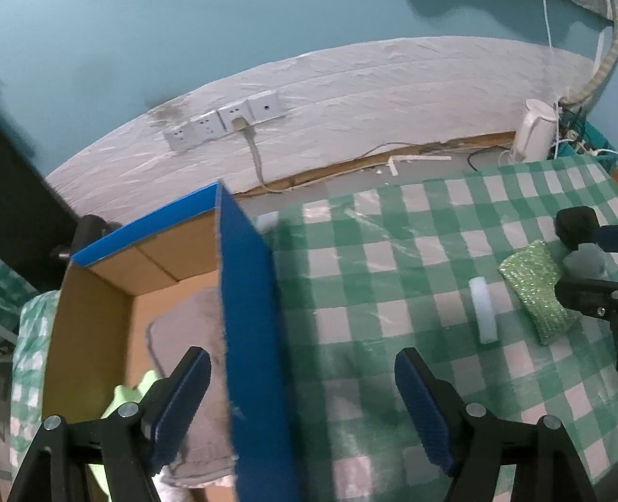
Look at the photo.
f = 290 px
**For this image, determine the depth of pixel (510, 150).**
819mm.

**Work out how far pixel (317, 244) is from the camera's viewpoint.**
311mm.

**Say the depth of pixel (80, 180).**
729mm.

**Depth to pixel (535, 223), please.**
288mm.

**Depth to pixel (60, 177), please.**
690mm.

**Distance of pixel (139, 95) relative to pixel (80, 180)?**
380mm.

**How much is the distance from pixel (317, 244) to pixel (535, 223)?**
281mm.

